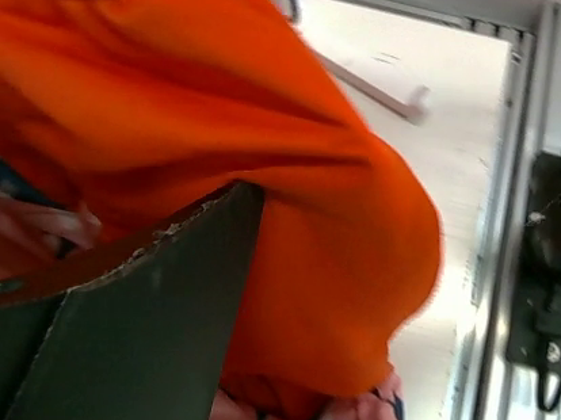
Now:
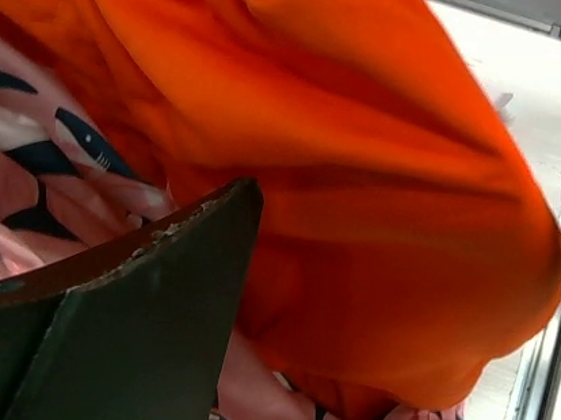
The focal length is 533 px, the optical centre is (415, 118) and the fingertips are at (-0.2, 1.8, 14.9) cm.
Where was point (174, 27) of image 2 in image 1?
[46, 49]
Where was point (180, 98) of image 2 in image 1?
[61, 113]
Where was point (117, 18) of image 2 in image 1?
out of view
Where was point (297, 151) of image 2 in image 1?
[183, 148]
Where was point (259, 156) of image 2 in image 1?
[150, 157]
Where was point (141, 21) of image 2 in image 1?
[13, 46]
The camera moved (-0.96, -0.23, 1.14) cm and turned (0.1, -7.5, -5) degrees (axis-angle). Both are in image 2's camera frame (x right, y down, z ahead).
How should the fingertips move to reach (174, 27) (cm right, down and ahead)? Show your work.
In image 1: (46, 49)
Lens distortion: too large to triangulate
Estimated depth ≈ 14.2 cm
Right of the camera = (x − centre x) × depth ÷ focal length = (174 − 415) × 14.2 ÷ 533 = -6.4 cm
Down from the camera = (y − centre y) × depth ÷ focal length = (27 − 118) × 14.2 ÷ 533 = -2.4 cm
From the fingertips = (right, down, depth) − fingertips = (-6.4, -2.4, 14.2) − (-0.2, 1.8, 14.9) = (-6.2, -4.2, -0.7) cm
Between the fingers? no
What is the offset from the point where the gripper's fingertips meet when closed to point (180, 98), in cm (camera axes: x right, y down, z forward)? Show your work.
In image 1: (61, 113)
Lens distortion: too large to triangulate
Estimated depth ≈ 13.8 cm
Right of the camera = (x − centre x) × depth ÷ focal length = (180 − 415) × 13.8 ÷ 533 = -6.1 cm
Down from the camera = (y − centre y) × depth ÷ focal length = (98 − 118) × 13.8 ÷ 533 = -0.5 cm
From the fingertips = (right, down, depth) − fingertips = (-6.1, -0.5, 13.8) − (-0.2, 1.8, 14.9) = (-5.9, -2.3, -1.1) cm
Between the fingers? no
